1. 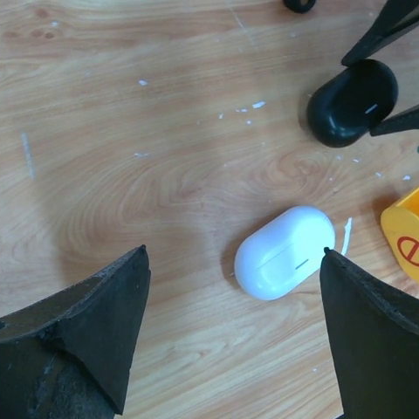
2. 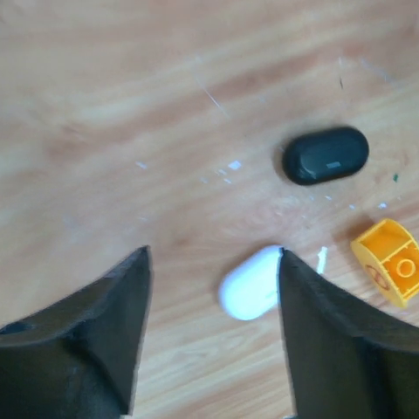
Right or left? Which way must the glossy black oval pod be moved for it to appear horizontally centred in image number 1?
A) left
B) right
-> A
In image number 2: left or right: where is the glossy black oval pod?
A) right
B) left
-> A
